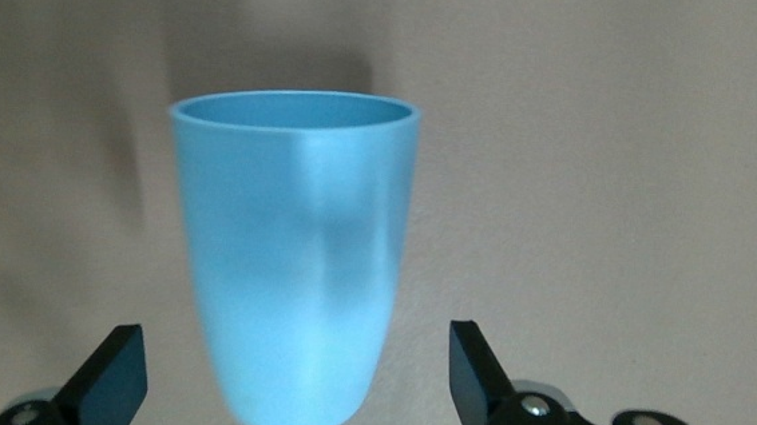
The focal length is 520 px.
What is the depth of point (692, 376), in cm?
24.3
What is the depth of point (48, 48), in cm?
19.6
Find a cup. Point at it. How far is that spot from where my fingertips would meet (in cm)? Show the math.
Where the fingertips would meet: pixel (298, 332), depth: about 16.4 cm
Cup: pixel (294, 178), depth: about 13.6 cm
Forward = object depth - fingertip depth = 13.6 - 16.4 = -2.8 cm
Right of the fingertips: about 0.1 cm
Down from the fingertips: about -5.1 cm
Distance = sqrt(forward^2 + right^2 + down^2) = sqrt((-2.8)^2 + 0.1^2 + (-5.1)^2) = 5.8 cm
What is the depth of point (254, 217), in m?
0.14
